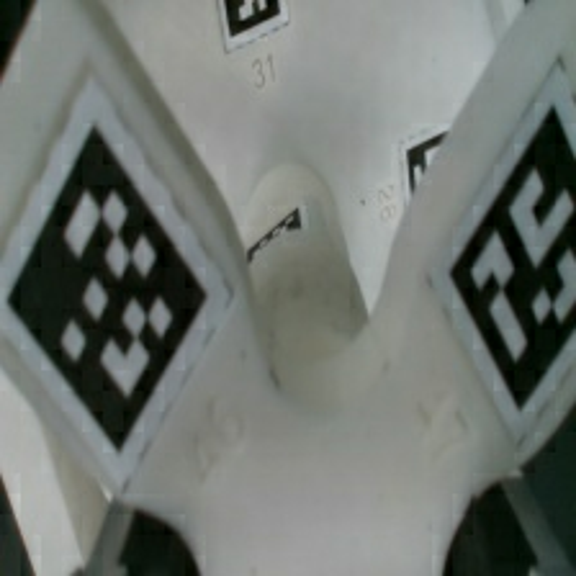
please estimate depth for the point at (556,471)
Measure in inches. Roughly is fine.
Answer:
9 in
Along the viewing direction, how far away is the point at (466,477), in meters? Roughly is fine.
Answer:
0.07 m
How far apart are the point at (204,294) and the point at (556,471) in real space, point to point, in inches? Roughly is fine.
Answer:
9 in
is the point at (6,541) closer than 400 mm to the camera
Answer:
yes
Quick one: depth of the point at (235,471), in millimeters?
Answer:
65 mm
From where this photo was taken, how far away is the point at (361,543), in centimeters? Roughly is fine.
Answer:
7 cm
